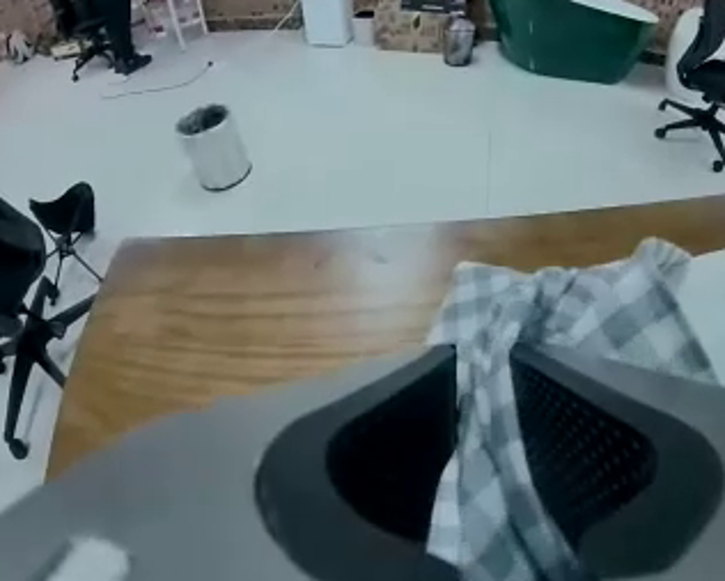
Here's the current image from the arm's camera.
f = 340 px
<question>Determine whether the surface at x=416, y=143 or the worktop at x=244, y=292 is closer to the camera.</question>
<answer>The worktop at x=244, y=292.</answer>
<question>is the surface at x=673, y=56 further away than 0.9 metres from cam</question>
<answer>Yes.</answer>
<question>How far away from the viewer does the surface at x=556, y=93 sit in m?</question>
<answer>Around 1.68 metres.</answer>
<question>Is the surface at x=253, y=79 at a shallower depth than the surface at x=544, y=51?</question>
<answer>No.</answer>
